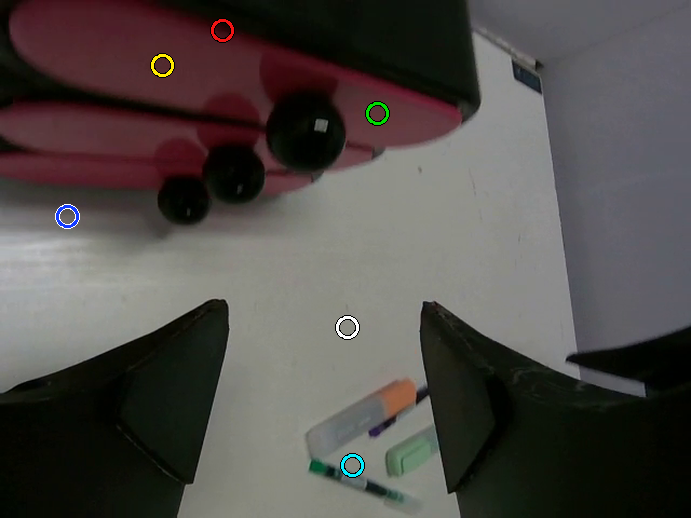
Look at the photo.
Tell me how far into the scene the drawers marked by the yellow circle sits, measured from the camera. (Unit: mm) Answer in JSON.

{"answer_mm": 129}

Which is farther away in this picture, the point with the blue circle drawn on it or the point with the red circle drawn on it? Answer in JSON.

{"answer": "point with the blue circle drawn on it"}

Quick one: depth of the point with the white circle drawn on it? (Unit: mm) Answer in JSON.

{"answer_mm": 370}

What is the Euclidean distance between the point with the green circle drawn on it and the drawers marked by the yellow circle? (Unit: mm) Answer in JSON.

{"answer_mm": 87}

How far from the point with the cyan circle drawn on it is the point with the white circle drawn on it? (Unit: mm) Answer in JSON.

{"answer_mm": 116}

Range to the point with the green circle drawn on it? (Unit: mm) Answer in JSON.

{"answer_mm": 179}

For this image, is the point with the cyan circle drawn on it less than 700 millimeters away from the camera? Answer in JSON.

{"answer": true}

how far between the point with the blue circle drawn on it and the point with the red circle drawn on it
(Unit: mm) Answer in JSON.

{"answer_mm": 176}

